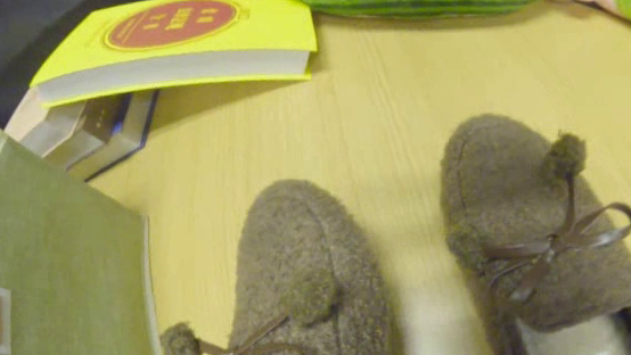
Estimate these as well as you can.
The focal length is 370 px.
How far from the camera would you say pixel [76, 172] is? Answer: Around 14.6 in.
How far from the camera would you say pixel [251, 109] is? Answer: Around 14.3 in.
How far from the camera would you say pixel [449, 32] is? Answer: Around 13.8 in.
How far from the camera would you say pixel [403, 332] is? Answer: Around 7.0 in.
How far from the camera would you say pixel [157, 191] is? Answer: Around 13.1 in.
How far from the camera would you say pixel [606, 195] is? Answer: Around 7.5 in.
